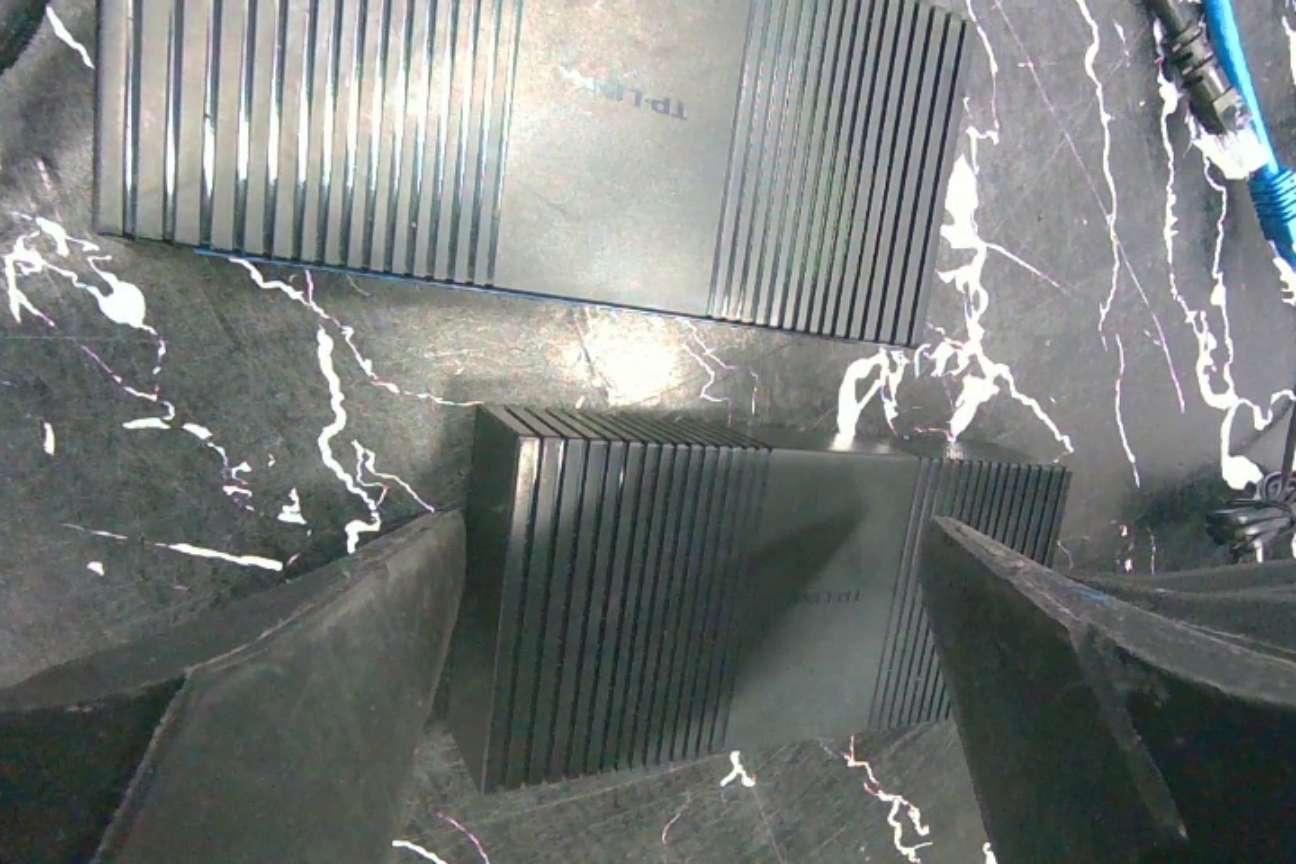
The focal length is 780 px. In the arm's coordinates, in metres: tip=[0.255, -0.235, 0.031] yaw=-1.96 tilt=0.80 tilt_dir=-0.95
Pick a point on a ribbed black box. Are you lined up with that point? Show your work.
Ribbed black box: at (695, 621)
Where the gripper would land if it went straight down: (688, 532)
Gap right in the picture: about 0.001 m
Gap up in the picture: about -0.017 m
Picture right, in the arm's axes = (cos(yaw), sin(yaw)) = (cos(-1.96), sin(-1.96)) = (-0.379, -0.925)
Picture up, in the arm's axes = (-sin(yaw), cos(yaw)) = (0.925, -0.379)
Move = gap right * picture right + gap up * picture up = 0.001 * (-0.379, -0.925) + (-0.017) * (0.925, -0.379) = (-0.016, 0.006) m
Goal = tip + move = (0.255, -0.235) + (-0.016, 0.006) = (0.239, -0.229) m
Length of the move = sqrt((-0.016)^2 + 0.006^2) = 0.017 m
Lined up (within 0.02 m)? 0.017 < 0.02, so yes
